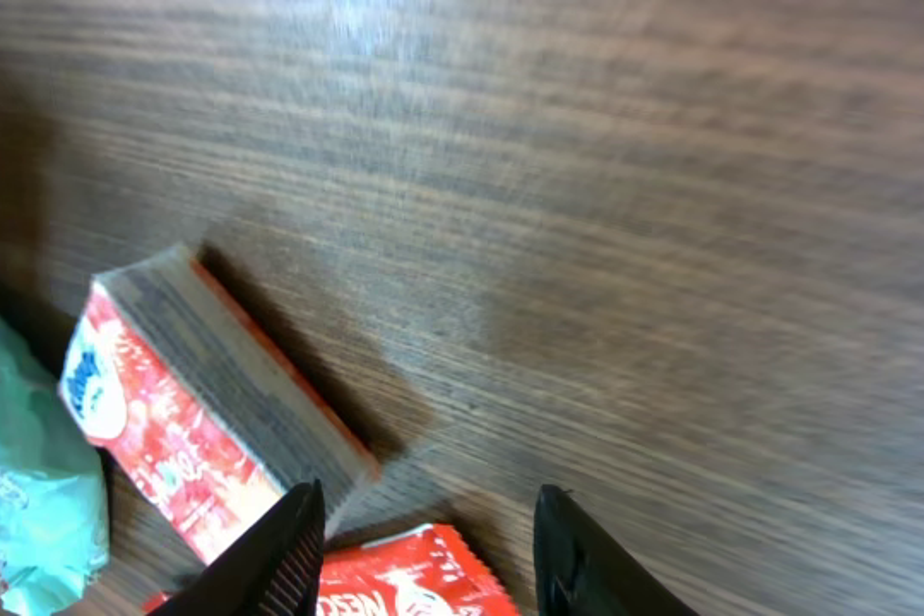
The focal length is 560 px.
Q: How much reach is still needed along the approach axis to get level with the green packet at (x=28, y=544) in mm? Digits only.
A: 58
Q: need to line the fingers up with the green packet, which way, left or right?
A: left
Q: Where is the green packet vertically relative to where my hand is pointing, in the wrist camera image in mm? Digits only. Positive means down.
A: 74
